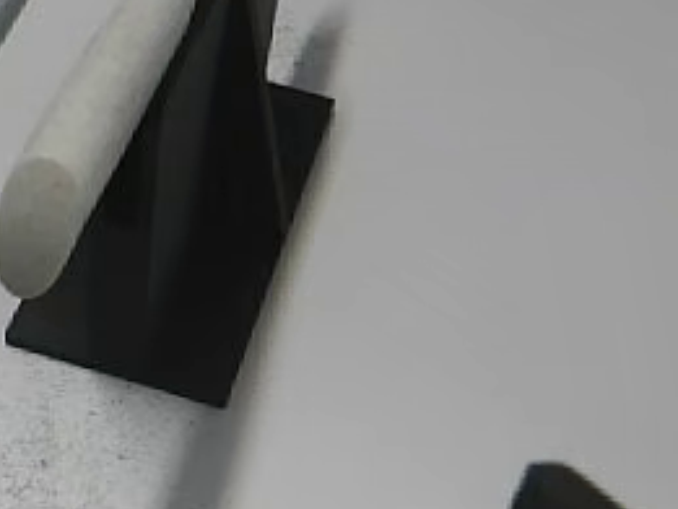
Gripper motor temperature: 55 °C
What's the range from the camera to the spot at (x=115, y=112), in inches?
11.5 inches

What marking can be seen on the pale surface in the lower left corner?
Small dark specks

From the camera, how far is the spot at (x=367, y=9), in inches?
21.9 inches

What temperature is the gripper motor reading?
The gripper motor is reading 55 °C.

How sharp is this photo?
The photo is rather soft and lacks fine detail.

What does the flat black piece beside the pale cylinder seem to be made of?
Plastic

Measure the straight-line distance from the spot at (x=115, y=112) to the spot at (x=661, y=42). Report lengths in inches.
13.3 inches

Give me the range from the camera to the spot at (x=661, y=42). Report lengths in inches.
22.3 inches

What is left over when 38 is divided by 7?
The remainder is 3.

